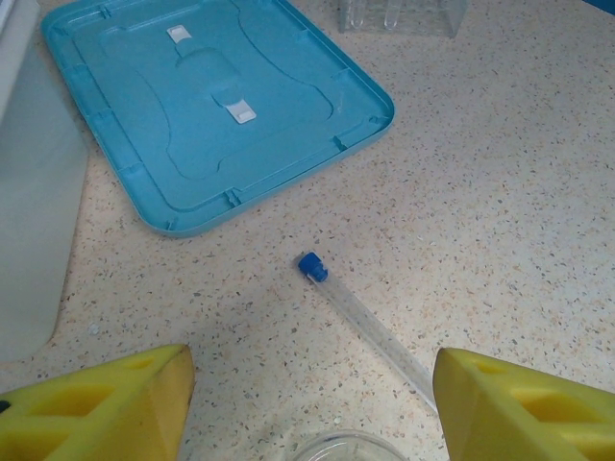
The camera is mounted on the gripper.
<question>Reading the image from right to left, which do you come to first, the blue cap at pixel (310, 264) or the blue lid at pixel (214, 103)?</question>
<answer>The blue cap.</answer>
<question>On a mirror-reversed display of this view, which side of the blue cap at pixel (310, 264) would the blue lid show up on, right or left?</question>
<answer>Right.</answer>
